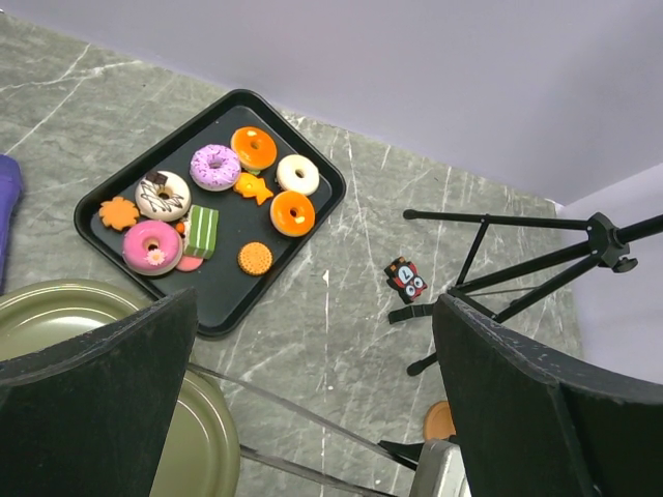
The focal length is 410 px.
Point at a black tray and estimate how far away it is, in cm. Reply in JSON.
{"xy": [229, 292], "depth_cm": 54.8}
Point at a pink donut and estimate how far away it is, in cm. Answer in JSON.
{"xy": [152, 243], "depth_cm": 49.4}
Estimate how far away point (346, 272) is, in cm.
64.2
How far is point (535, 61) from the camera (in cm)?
60.3
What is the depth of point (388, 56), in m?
0.601
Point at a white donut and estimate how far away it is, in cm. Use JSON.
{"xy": [297, 175], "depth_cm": 63.8}
